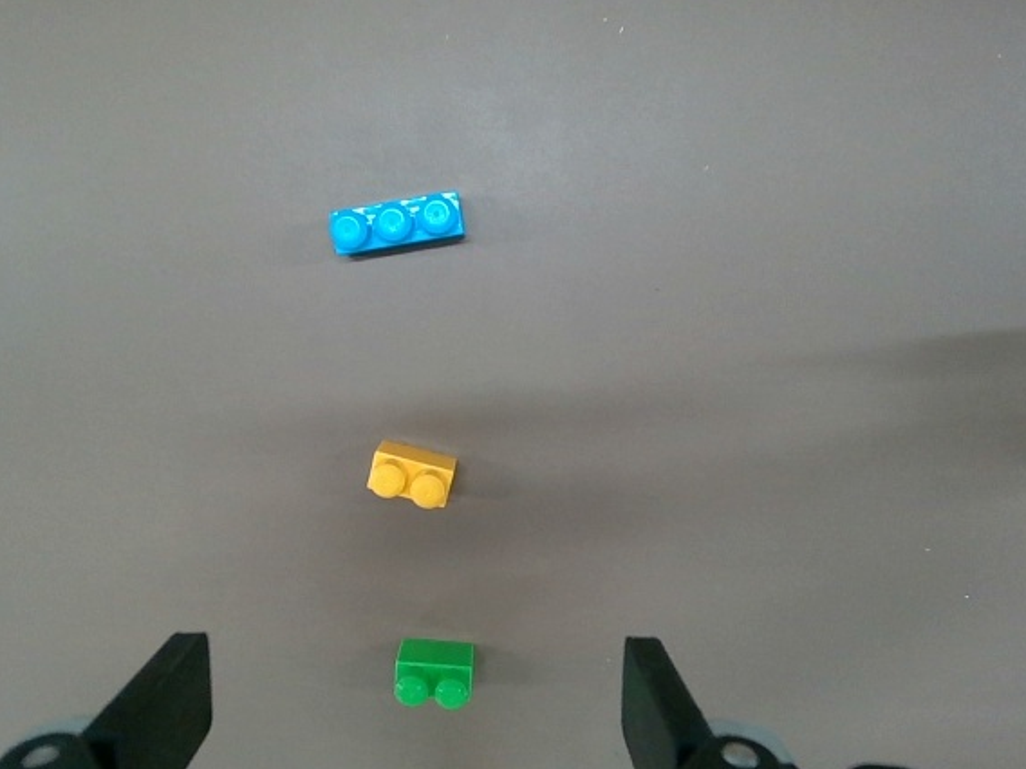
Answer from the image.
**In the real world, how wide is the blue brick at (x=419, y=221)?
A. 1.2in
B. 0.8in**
A

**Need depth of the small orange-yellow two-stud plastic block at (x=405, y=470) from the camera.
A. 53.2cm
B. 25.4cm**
A

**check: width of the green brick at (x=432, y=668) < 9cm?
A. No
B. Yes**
B

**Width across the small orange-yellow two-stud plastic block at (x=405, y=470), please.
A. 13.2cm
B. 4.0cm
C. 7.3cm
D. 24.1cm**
B

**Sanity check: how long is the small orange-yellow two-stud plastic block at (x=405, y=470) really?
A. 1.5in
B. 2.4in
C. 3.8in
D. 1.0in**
B

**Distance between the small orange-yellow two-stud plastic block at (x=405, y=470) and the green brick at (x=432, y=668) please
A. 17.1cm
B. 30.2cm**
A

